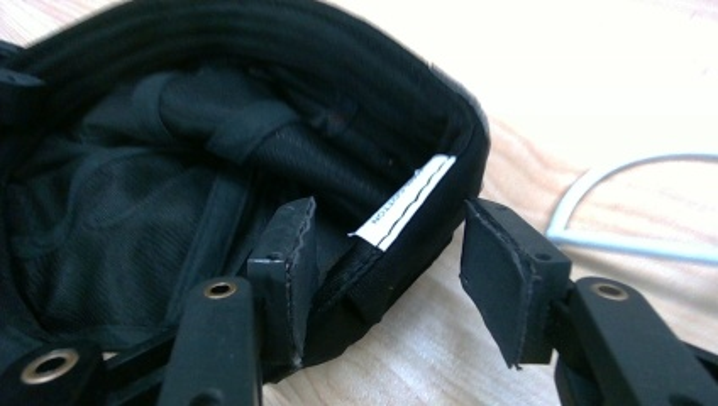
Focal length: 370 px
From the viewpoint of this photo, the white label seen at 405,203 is 0.097 m away.
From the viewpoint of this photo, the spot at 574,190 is 0.151 m away.
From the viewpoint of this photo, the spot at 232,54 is 0.175 m away.
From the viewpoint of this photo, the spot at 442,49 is 0.209 m away.
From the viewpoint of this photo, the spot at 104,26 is 0.171 m away.
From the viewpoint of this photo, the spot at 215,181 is 0.152 m away.
